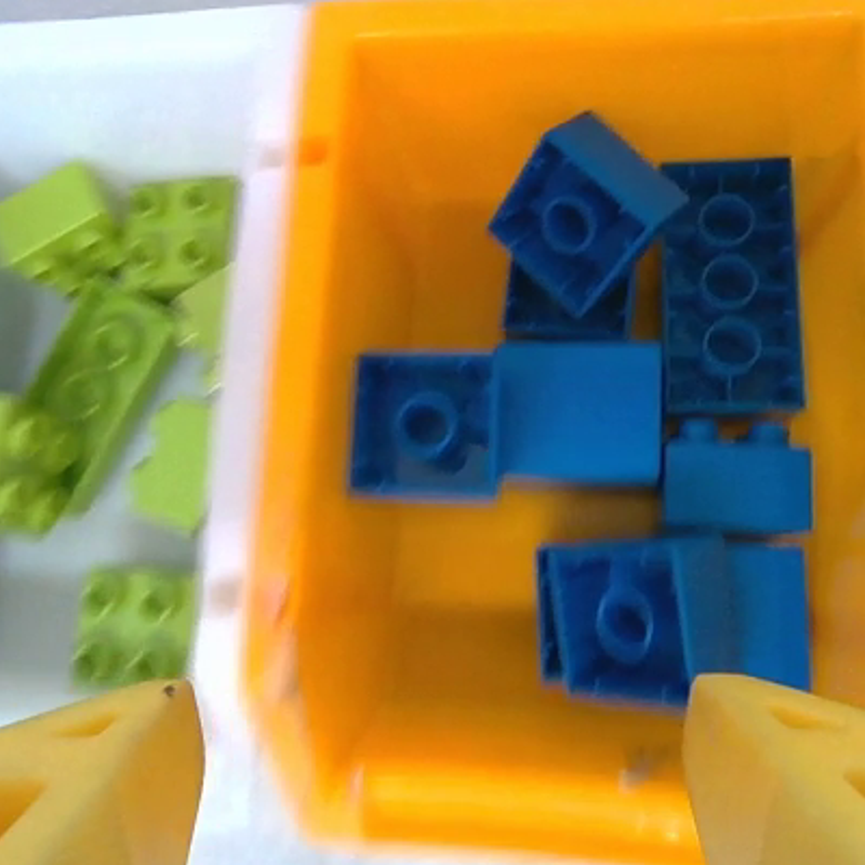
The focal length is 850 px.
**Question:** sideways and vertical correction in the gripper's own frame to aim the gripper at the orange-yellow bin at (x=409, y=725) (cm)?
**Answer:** left by 1 centimetre; down by 8 centimetres

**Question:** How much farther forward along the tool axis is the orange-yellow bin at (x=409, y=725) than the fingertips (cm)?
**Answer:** 8 centimetres

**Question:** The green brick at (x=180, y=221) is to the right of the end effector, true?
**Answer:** no

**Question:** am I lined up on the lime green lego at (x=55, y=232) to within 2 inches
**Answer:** no

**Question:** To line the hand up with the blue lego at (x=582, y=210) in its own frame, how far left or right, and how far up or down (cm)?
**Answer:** right by 3 centimetres, then up by 3 centimetres

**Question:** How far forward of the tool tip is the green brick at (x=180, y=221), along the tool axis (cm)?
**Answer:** 17 centimetres

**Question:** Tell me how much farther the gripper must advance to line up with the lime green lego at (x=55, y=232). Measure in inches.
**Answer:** 6 inches

